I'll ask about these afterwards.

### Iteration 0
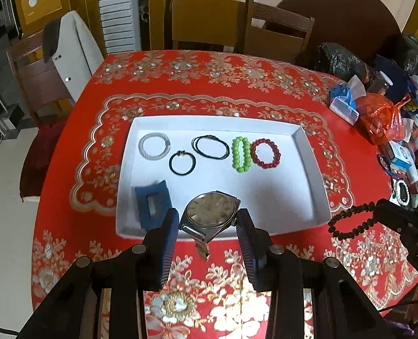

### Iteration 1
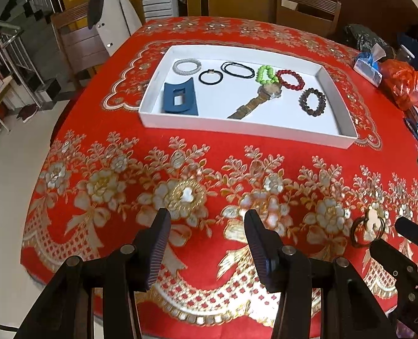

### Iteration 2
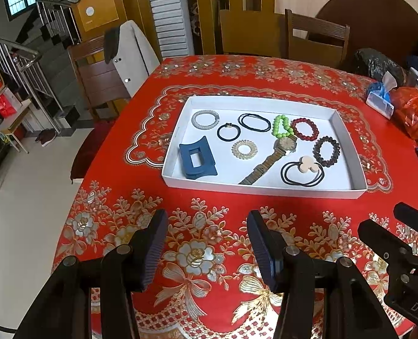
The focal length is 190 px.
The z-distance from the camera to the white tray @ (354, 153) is 0.278 m.
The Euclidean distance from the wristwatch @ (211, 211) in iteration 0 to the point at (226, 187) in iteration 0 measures 0.186 m.
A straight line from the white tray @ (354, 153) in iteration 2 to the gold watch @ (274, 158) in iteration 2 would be 0.164 m long.
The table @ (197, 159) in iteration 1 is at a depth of 0.246 m.
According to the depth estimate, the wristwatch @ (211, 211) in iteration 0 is 0.123 m from the camera.
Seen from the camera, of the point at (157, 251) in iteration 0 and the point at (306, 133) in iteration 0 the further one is the point at (306, 133) in iteration 0.
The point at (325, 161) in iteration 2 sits 0.304 m from the camera.
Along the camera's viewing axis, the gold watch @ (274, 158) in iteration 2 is 0.314 m out.
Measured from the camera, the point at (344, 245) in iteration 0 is 0.279 m away.
